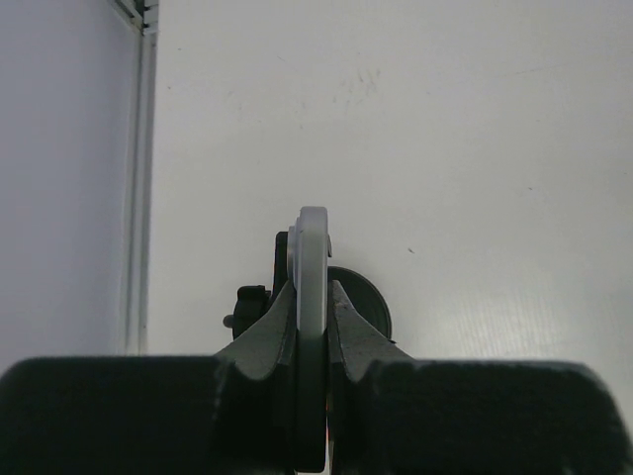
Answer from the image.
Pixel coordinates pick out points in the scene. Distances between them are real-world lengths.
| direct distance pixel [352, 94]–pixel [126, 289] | 36 centimetres |
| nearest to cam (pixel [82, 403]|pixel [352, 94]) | pixel [82, 403] |
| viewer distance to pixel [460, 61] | 41 centimetres |
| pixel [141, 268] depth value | 47 centimetres |
